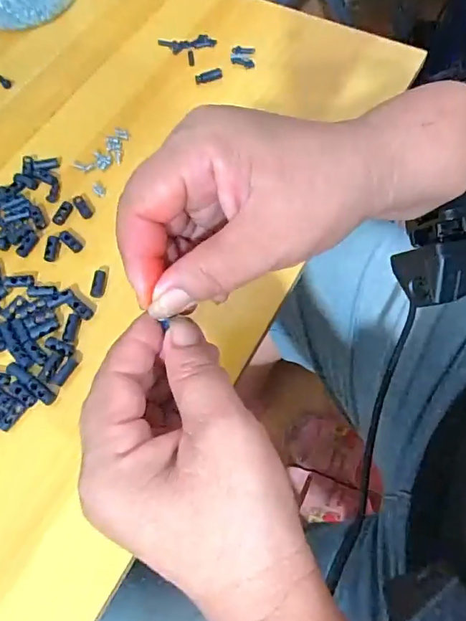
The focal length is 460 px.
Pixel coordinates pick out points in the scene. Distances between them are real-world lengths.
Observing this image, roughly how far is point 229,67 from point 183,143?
27.5 cm

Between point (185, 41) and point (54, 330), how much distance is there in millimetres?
287

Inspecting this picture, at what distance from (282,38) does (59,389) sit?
35.2cm

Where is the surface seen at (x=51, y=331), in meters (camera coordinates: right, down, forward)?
(-0.117, 0.014, 0.297)

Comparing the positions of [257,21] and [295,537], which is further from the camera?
[257,21]

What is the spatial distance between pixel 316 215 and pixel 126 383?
0.097 meters

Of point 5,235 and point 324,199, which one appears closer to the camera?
point 324,199

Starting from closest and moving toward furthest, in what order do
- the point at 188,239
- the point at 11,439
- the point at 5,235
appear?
the point at 188,239 → the point at 11,439 → the point at 5,235

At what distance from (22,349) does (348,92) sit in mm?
328

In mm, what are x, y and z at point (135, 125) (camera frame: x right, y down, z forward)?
(-79, -150, 373)

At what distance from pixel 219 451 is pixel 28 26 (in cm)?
43.3

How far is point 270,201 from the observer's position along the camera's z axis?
0.550ft

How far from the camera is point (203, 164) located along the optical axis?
0.169 meters

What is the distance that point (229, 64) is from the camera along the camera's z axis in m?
0.400

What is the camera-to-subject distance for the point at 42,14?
1.366ft

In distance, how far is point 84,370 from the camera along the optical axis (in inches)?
11.55

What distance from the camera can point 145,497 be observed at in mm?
154

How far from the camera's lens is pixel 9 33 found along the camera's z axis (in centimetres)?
41.0

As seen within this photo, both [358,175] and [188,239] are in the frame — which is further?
[188,239]

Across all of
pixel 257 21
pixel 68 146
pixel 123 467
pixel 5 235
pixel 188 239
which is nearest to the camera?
pixel 123 467

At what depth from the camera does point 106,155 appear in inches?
14.22

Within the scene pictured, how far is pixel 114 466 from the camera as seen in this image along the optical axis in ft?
0.519

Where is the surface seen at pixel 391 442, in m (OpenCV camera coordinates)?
(0.131, 0.108, 0.380)
